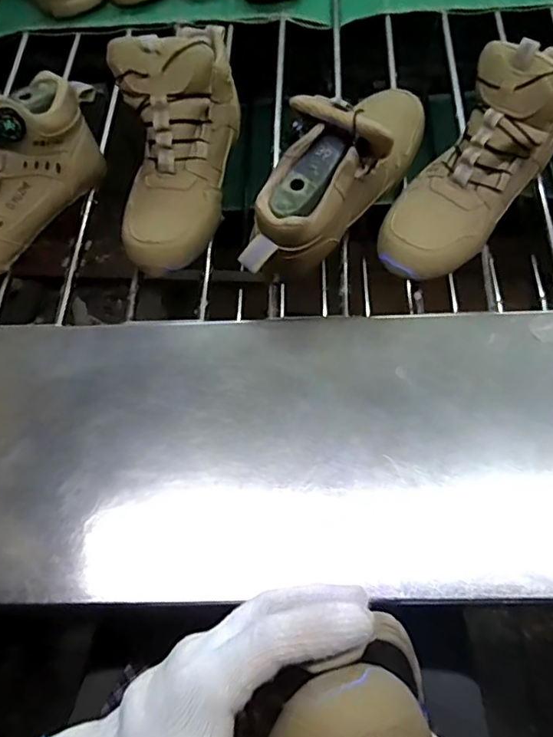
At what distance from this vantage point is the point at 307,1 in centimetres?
75.3

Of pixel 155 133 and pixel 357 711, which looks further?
pixel 155 133

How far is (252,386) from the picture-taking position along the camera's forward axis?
0.471 metres

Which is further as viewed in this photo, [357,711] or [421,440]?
[421,440]

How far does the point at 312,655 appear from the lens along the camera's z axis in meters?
0.267

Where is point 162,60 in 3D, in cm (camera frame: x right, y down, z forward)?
(-10.2, -27.5, 50.3)

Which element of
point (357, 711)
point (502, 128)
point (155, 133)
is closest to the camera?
point (357, 711)

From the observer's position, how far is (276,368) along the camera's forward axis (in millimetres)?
476

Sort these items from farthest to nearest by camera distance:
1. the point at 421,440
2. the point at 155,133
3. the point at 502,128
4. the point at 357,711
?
1. the point at 155,133
2. the point at 502,128
3. the point at 421,440
4. the point at 357,711

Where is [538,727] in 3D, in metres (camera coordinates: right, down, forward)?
(0.450, 0.618, 0.922)

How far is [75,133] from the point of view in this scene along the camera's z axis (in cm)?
57.9

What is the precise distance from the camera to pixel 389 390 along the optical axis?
45.0cm

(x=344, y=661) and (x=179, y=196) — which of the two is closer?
(x=344, y=661)

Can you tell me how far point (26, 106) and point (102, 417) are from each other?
31.4cm

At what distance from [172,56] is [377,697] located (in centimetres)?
51.9

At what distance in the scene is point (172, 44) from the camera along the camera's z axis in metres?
0.502

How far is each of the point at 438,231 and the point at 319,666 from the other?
0.373 m

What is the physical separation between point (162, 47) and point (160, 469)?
1.215ft

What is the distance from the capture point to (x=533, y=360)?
0.451 meters

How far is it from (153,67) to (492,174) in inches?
12.62

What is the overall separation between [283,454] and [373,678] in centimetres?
19.2

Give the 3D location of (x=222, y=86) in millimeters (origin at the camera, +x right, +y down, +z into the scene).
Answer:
(-55, -286, 568)

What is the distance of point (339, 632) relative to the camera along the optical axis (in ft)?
0.880
